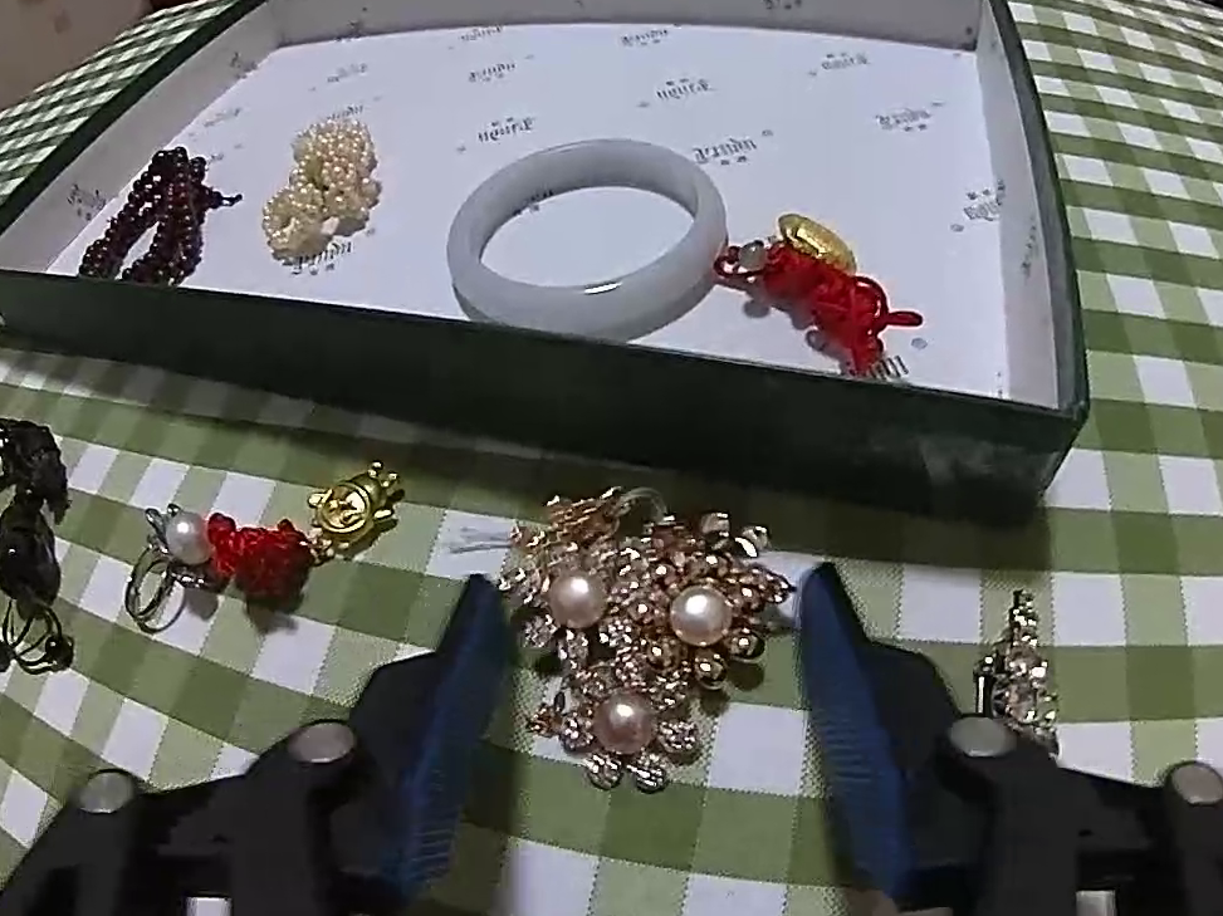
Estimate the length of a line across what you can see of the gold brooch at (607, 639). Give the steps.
Actual span ≈ 4.3 cm
Edges: (546, 735), (684, 522)
Apparent span = √((684 − 546)² + (735 − 522)²) = 254 px
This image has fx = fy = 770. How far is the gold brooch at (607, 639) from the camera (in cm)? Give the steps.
Distance = focal length × actual span ÷ apparent span = 770 × 4.3 ÷ 254 = 13.0 cm
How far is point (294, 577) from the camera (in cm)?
14.0
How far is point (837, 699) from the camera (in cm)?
9.7
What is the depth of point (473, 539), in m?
0.143
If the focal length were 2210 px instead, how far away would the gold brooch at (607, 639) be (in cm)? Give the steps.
Distance = focal length × actual span ÷ apparent span = 2210 × 4.3 ÷ 254 = 37.4 cm
